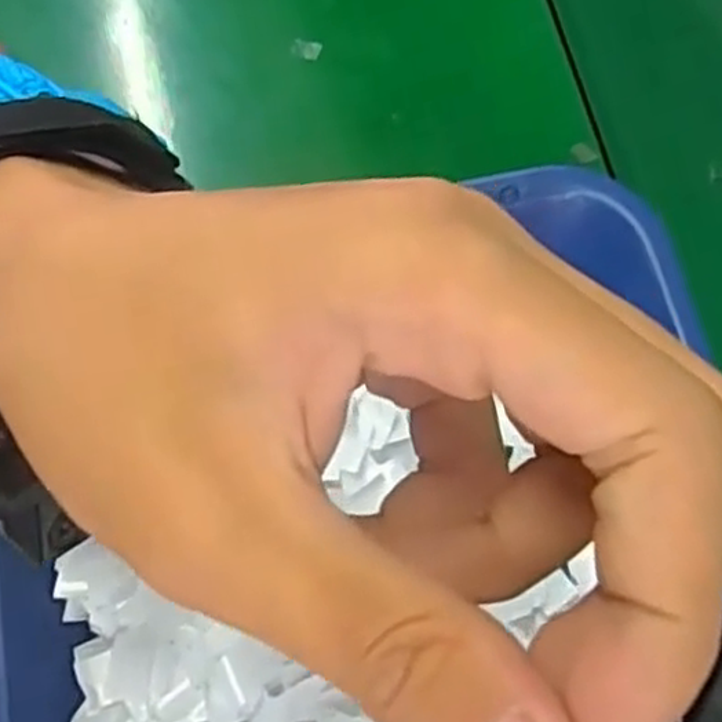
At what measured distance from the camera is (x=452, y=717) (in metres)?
0.120

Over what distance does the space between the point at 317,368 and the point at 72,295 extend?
0.042m

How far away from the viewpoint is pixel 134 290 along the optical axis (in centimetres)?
13.9

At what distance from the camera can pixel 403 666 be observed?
0.122 metres

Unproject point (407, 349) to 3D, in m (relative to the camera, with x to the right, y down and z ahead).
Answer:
(0.006, -0.002, 0.121)

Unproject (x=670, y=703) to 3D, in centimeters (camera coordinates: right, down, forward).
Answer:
(3.7, 4.0, 11.8)

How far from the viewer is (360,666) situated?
0.123 m

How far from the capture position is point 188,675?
308 millimetres

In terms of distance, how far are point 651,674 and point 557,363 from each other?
0.038m

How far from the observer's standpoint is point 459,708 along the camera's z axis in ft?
0.395

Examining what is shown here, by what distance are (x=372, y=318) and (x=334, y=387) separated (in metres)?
0.015

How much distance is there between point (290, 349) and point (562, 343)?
37 mm

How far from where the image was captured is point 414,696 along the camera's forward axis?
12.2cm

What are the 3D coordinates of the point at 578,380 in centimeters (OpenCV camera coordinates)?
(2.7, 0.2, 11.7)

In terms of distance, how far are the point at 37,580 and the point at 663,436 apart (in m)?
0.248

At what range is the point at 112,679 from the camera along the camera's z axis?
1.021 feet

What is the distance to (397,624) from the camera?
0.404 feet
